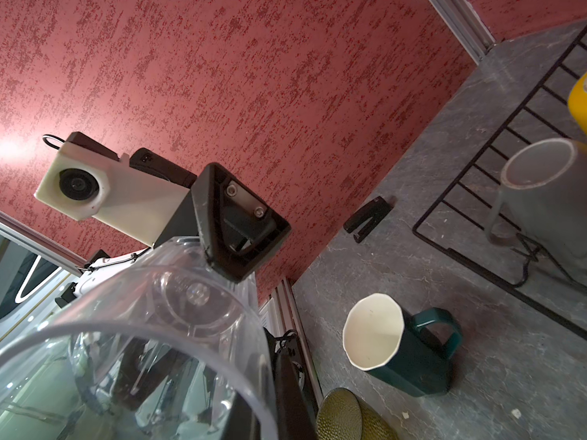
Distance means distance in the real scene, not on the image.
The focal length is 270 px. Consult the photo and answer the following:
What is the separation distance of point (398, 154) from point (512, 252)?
1.409ft

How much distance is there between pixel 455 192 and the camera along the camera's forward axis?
492 millimetres

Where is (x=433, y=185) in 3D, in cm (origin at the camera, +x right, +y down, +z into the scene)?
(26.4, -6.0, 54.2)

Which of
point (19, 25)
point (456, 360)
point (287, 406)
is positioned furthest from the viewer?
point (19, 25)

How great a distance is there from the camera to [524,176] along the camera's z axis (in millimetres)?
271

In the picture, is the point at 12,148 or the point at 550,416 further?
the point at 12,148

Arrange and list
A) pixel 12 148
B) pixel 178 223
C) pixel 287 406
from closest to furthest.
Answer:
pixel 287 406 < pixel 178 223 < pixel 12 148

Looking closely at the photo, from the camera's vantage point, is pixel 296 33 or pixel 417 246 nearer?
pixel 417 246

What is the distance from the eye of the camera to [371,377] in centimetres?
41.7

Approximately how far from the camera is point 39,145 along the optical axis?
1.846ft

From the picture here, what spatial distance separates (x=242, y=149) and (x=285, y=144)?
0.363 ft

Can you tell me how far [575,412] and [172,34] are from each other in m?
0.790

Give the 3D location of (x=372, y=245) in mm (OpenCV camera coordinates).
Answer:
(162, 50, 580)

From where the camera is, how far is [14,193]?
1.917ft

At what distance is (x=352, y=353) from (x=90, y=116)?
2.288 ft

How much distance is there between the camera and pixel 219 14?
0.560 m

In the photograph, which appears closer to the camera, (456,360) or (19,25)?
(456,360)

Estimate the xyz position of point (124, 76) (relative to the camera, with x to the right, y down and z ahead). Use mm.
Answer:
(-380, -300, 556)

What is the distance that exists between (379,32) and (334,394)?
0.694 m

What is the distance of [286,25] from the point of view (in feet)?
1.952

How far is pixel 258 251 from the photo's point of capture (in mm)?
129

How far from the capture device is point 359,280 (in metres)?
0.552

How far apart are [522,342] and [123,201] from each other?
1.326 ft
